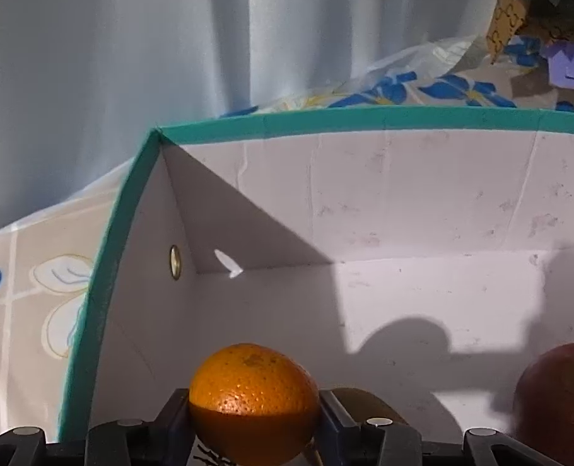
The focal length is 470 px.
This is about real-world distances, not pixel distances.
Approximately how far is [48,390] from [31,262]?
118 mm

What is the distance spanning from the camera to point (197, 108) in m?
0.424

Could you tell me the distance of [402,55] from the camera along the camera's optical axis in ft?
1.633

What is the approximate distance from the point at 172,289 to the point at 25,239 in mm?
176

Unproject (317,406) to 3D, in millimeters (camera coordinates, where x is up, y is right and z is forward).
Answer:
(-49, 9, 127)

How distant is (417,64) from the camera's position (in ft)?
1.631

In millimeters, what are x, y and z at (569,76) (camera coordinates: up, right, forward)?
(151, 261, 363)

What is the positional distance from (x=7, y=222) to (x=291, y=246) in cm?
25.5

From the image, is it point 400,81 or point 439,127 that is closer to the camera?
point 439,127

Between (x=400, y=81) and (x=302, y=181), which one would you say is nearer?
(x=302, y=181)

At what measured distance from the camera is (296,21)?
41.1 centimetres

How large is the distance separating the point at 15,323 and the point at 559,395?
0.321m

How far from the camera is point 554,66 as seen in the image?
369 mm

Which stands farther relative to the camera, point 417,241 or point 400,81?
point 400,81

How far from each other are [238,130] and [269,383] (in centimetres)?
14.1

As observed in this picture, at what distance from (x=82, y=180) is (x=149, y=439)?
1.121 ft

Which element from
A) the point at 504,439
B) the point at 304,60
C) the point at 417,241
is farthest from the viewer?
the point at 304,60

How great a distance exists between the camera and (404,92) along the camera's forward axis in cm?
46.2

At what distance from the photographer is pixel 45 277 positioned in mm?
305

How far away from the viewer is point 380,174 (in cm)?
25.4

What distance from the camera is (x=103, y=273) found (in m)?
0.159

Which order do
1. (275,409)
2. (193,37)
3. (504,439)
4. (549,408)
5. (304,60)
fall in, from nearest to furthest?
(504,439) < (275,409) < (549,408) < (193,37) < (304,60)

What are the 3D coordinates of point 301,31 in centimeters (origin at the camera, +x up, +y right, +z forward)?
(19.2, 1.6, 41.9)
